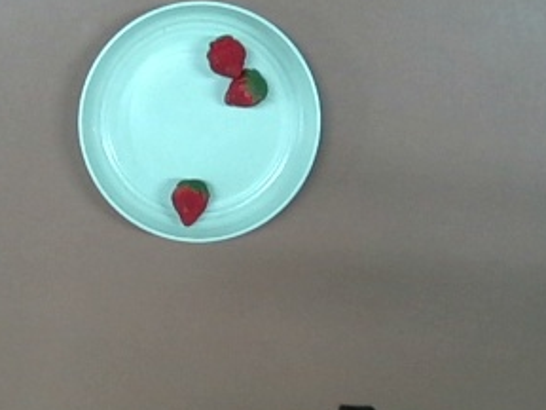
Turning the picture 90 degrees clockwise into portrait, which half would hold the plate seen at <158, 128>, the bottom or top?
top
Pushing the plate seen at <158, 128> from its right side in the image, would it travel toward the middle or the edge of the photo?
the edge
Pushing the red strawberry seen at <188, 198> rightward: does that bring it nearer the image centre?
yes
